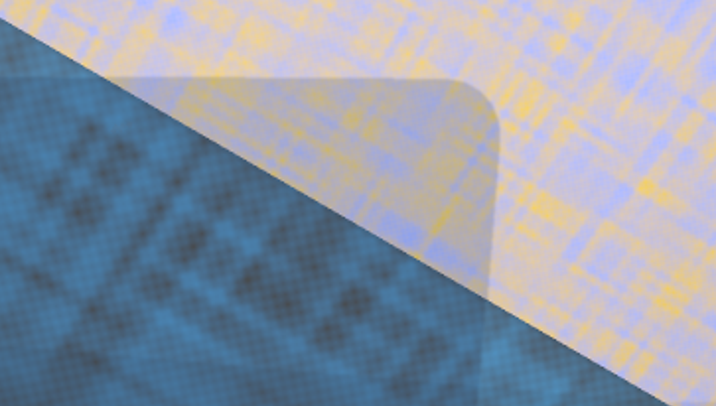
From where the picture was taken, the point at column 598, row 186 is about 5 in away.
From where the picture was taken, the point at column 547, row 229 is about 5 in away.
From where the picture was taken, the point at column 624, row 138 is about 5 in away.
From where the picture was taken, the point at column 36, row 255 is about 5 in away.
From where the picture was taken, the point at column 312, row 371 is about 5 in away.
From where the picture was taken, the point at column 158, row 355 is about 5 in away.
